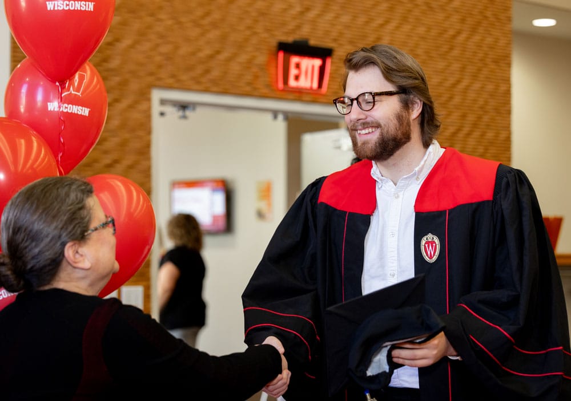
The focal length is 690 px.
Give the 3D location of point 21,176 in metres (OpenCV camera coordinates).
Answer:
(-0.80, -0.07, 2.09)

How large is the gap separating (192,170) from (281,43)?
418 centimetres

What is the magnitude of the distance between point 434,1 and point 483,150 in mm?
1308

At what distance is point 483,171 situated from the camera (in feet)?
7.16

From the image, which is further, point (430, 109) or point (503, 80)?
point (503, 80)

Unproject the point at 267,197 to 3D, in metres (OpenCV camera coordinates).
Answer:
(-0.20, -0.03, 7.70)

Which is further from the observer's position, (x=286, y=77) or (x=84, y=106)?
(x=286, y=77)

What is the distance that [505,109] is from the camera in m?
6.02

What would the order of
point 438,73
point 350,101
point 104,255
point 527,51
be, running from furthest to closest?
point 527,51, point 438,73, point 350,101, point 104,255

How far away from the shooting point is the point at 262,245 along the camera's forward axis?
779 centimetres

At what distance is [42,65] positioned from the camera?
94.7 inches

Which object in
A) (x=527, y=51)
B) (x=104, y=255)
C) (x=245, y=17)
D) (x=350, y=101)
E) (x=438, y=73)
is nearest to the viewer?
(x=104, y=255)

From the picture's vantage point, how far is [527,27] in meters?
7.02

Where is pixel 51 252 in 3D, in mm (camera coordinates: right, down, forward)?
(-525, 116, 1549)

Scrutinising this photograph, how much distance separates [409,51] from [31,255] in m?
4.40

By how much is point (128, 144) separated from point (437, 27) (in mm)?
2776

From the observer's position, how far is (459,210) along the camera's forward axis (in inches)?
83.2

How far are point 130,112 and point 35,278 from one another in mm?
2873

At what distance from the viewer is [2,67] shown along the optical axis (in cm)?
388

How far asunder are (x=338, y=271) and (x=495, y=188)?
559 mm

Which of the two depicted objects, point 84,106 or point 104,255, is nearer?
point 104,255

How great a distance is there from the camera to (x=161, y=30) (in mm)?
4410

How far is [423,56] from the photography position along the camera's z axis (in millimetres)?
5543
